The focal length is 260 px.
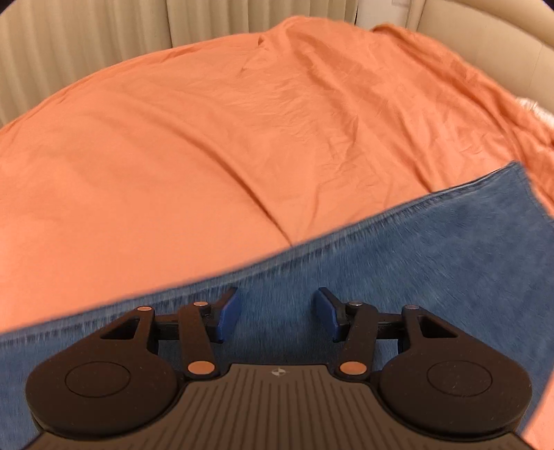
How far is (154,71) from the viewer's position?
359 mm

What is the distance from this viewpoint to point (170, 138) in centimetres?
22.3

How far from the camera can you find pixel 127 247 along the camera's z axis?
153 millimetres

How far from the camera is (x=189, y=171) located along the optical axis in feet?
0.645

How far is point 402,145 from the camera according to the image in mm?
229

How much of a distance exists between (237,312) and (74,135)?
1.026 ft

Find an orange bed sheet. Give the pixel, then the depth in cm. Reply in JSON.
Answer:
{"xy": [208, 156], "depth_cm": 20.8}

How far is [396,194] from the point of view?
0.622 ft

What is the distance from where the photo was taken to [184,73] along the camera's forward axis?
343 millimetres

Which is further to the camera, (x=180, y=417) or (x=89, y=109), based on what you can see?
(x=89, y=109)

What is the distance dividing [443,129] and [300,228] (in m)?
0.250

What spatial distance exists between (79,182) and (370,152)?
0.273 meters

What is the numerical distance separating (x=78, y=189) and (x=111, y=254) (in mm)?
95

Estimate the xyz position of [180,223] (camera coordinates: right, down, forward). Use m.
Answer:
(-0.063, -0.007, 0.167)

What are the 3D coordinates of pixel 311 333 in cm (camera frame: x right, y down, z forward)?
(1.9, 5.1, 12.6)

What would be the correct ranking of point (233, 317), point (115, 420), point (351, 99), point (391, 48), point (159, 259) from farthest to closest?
point (391, 48)
point (351, 99)
point (159, 259)
point (233, 317)
point (115, 420)

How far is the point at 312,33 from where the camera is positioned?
1.255 ft

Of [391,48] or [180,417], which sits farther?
[391,48]
